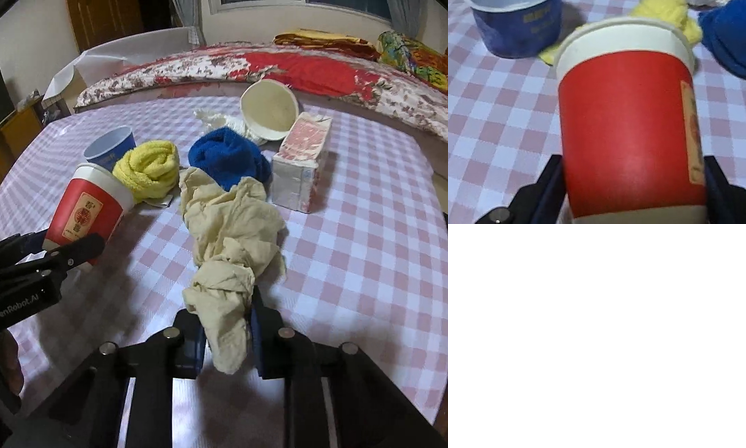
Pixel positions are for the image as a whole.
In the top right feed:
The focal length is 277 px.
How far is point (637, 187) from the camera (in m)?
0.083
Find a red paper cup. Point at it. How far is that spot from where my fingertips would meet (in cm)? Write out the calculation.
Where the fingertips would meet: at (630, 162), depth ~ 13.1 cm
Red paper cup: at (628, 126), depth ~ 9.1 cm
Forward = object depth - fingertip depth = 9.1 - 13.1 = -4.0 cm
Right of the fingertips ~ -0.1 cm
Down from the fingertips ~ -2.3 cm
Total distance = sqrt(forward**2 + right**2 + down**2) = sqrt((-4.0)**2 + (-0.1)**2 + (-2.3)**2) = 4.6 cm
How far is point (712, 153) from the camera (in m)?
0.163
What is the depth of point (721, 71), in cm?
21.1
